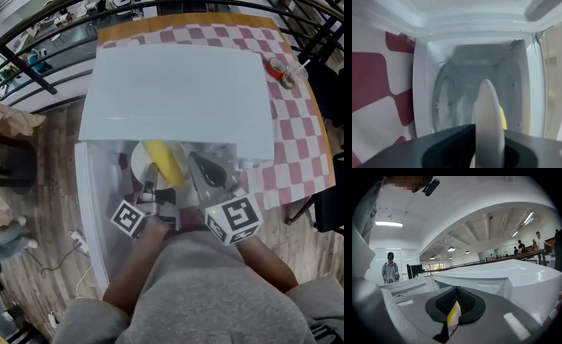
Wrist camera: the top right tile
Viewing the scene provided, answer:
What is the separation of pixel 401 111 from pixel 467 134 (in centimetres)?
12.6

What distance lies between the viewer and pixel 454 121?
1.015ft

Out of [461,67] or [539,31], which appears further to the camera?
[461,67]

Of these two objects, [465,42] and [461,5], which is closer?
[461,5]

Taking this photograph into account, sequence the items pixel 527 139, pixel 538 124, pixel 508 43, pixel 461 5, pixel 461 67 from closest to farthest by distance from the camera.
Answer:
pixel 527 139 < pixel 461 5 < pixel 538 124 < pixel 508 43 < pixel 461 67

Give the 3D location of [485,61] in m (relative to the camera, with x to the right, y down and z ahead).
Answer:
(0.111, -0.088, 0.348)

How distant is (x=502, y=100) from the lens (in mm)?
334

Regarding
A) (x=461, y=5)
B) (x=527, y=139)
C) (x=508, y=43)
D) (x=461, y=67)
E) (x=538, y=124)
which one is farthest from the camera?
(x=461, y=67)

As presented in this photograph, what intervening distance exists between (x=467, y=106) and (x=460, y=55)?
22.2 centimetres

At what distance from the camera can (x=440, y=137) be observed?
78mm

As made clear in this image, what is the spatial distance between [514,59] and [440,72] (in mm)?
174

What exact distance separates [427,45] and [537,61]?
200 millimetres

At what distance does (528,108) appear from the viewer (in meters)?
0.130

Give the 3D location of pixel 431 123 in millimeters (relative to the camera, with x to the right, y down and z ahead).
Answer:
(-47, 70, 162)

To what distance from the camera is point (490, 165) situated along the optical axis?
0.067 m

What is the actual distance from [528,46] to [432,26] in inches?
6.53

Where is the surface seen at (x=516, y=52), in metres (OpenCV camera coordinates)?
(0.125, -0.068, 0.166)

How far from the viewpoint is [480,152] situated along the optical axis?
8.3 centimetres

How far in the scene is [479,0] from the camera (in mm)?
74

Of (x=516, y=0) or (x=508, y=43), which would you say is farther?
(x=508, y=43)

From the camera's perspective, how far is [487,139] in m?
0.080

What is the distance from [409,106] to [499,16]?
21.0cm

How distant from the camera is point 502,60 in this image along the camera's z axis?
27.5cm
